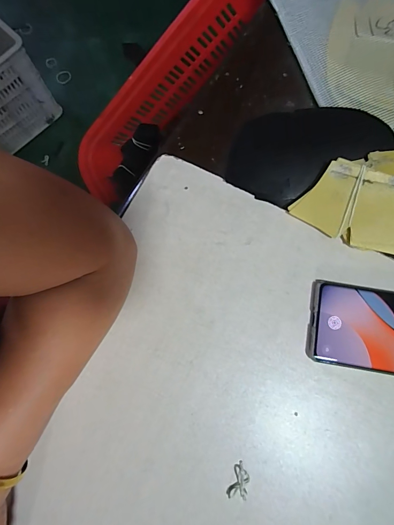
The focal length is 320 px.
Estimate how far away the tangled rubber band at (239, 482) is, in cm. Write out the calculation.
Edges: (239, 460), (232, 497)
Physical size ≈ 3.3 cm
Size in the image = √((239 - 232)² + (497 - 460)²) = 38 px
Distance from the camera = focal length × physical size / size in the image = 320 × 3.3 / 38 = 27.8 cm
